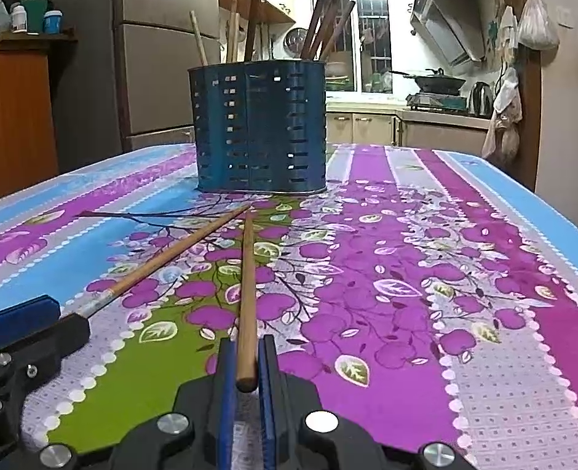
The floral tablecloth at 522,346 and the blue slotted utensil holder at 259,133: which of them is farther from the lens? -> The blue slotted utensil holder
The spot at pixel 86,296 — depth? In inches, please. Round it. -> 8in
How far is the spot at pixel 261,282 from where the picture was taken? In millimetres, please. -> 214mm
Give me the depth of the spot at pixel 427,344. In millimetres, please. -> 156mm
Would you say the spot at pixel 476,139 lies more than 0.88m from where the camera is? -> Yep
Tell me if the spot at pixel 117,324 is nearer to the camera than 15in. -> Yep
